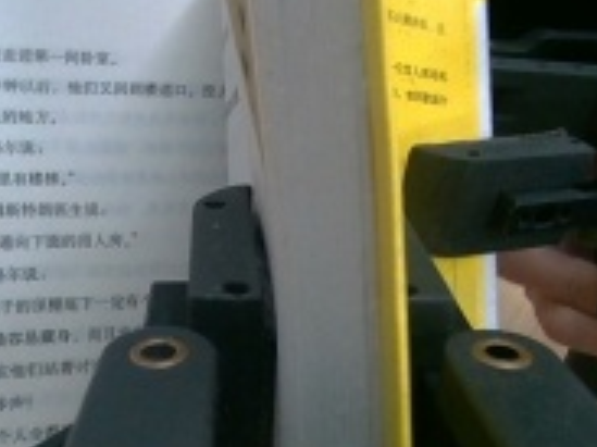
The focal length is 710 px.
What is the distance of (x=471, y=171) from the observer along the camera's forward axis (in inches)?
5.80

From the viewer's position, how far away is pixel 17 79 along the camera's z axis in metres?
0.143

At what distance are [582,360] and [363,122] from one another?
0.632 ft

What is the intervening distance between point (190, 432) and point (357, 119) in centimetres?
3.8

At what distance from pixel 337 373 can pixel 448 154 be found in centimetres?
8.2

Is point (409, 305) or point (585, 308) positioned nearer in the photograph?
point (409, 305)

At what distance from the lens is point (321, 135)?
0.082 m

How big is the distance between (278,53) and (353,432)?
0.045 metres

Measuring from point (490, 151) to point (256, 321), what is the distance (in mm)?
84

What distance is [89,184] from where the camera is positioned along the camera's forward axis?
150 mm

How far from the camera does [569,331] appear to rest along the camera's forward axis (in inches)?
8.97

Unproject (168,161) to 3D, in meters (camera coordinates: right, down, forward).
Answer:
(-0.030, -0.014, 0.159)

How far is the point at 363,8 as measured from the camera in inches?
3.07

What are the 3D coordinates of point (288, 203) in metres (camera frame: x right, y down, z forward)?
(-0.001, -0.002, 0.086)

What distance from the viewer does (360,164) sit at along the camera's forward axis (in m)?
0.079

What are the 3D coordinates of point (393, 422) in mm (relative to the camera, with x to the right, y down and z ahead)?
(10, 21, 74)

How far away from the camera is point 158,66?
16.1 centimetres

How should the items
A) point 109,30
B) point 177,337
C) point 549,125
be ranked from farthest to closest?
point 549,125
point 109,30
point 177,337

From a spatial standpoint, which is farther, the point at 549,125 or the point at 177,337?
the point at 549,125

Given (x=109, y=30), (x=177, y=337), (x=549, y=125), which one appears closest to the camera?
(x=177, y=337)

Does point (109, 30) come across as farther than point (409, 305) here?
Yes

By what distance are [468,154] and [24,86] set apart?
93mm

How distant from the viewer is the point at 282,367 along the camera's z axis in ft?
0.282
